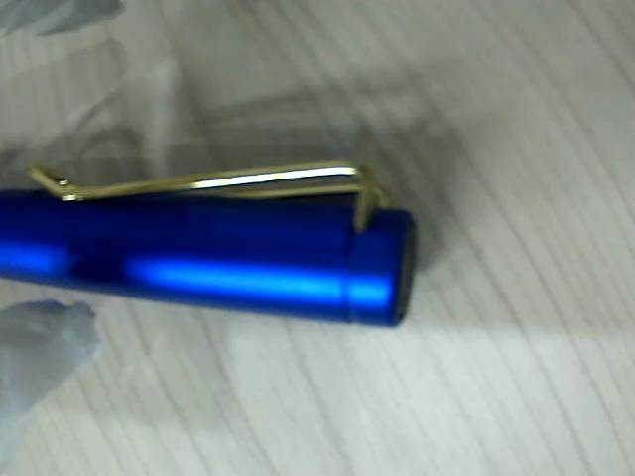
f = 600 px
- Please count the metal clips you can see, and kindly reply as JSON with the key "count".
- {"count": 1}
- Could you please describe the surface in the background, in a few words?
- Pale, wood-grain surface
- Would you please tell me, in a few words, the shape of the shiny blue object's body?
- Long and cylindrical
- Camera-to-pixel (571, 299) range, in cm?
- about 6.0 centimeters
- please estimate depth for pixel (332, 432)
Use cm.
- about 6.7 centimeters
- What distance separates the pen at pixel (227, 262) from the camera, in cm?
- about 5.7 centimeters
